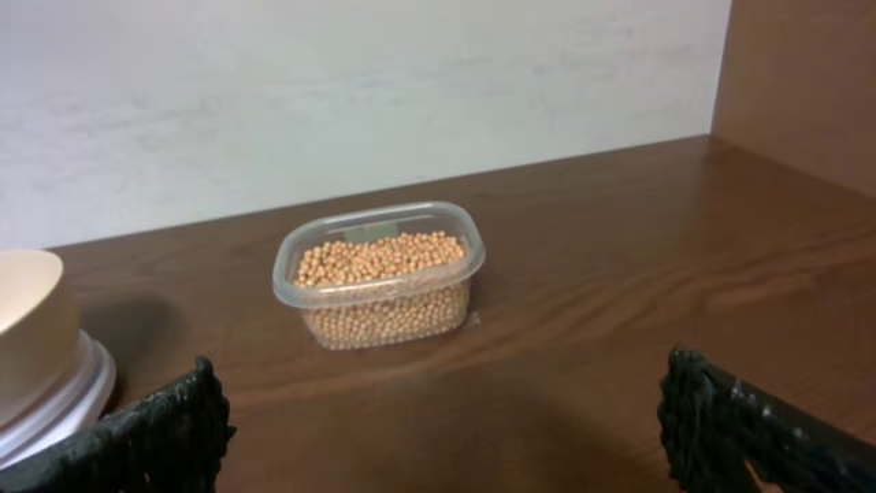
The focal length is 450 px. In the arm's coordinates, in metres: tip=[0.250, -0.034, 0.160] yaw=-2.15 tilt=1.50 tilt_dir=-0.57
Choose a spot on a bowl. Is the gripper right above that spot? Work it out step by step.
Bowl: at (28, 329)
Going straight down, the gripper lands: below the picture
Gap right in the picture ≈ -0.254 m
Gap up in the picture ≈ 0.140 m
Picture right, in the arm's axes = (cos(yaw), sin(yaw)) = (cos(-2.15), sin(-2.15)) = (-0.547, -0.837)
Picture up, in the arm's axes = (-sin(yaw), cos(yaw)) = (0.837, -0.547)
Move = gap right × picture right + gap up × picture up = -0.254 × (-0.547, -0.837) + 0.140 × (0.837, -0.547) = (0.256, 0.136) m
New position = tip + move = (0.250, -0.034) + (0.256, 0.136) = (0.506, 0.102) m
Distance to move = √(0.256² + 0.136²) = 0.290 m
Lined up (within 0.02 m)? 0.290 ≥ 0.02, so no
